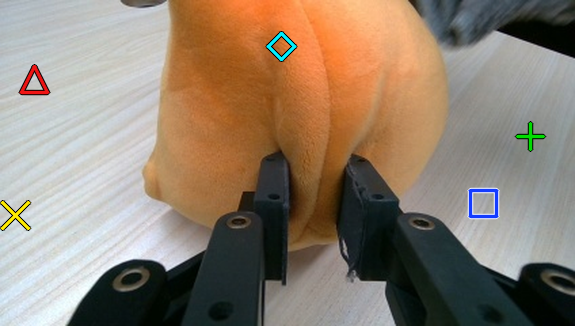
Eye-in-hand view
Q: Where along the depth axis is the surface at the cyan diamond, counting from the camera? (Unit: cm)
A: About 8.2 cm.
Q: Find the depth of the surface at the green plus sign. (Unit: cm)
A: It's 22.4 cm away.
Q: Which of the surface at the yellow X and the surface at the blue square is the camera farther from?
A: The surface at the blue square is farther.
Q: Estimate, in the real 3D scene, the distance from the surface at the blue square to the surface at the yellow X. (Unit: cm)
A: I'd say 26.5 cm.
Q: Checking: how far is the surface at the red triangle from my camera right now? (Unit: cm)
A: About 22.5 cm.
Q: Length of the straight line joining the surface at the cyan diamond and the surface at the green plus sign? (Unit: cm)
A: Around 23.6 cm.
